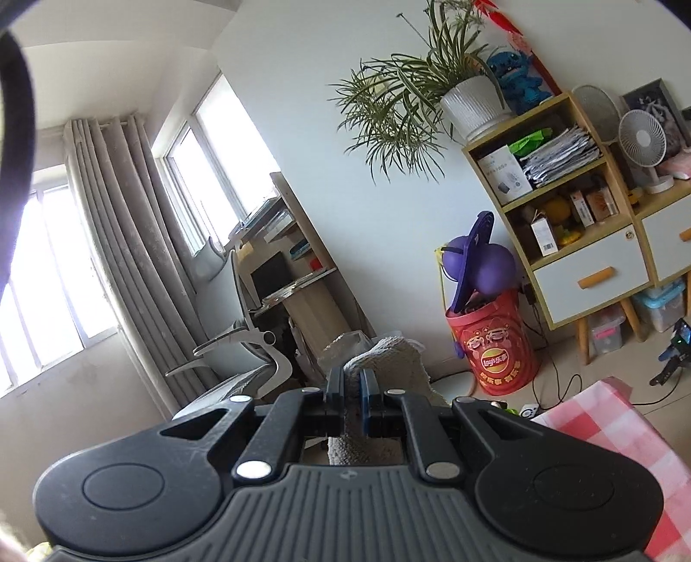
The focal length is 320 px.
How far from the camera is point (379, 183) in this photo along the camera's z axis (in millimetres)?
1218

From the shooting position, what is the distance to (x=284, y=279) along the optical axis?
1.812 m

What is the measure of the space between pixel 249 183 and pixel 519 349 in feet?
5.523

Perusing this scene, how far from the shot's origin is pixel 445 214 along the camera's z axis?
112.8 centimetres

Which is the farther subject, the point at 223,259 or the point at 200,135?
the point at 200,135

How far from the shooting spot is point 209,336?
5.063 feet

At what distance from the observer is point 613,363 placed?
0.743 m

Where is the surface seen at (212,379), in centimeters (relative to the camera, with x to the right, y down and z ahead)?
(-72.6, 42.3, 159.0)

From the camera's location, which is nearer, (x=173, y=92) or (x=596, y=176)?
(x=596, y=176)

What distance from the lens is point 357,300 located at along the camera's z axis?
1524mm

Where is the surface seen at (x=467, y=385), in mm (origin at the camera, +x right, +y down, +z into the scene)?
(485, 345, 1217)

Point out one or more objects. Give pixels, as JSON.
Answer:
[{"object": "grey towel", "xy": [389, 359]}]

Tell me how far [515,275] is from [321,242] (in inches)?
35.26

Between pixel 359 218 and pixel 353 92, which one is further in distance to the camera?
pixel 359 218

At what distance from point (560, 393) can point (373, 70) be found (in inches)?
48.91

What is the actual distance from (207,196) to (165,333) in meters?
1.024

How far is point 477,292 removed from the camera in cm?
102.8

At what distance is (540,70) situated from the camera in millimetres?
757
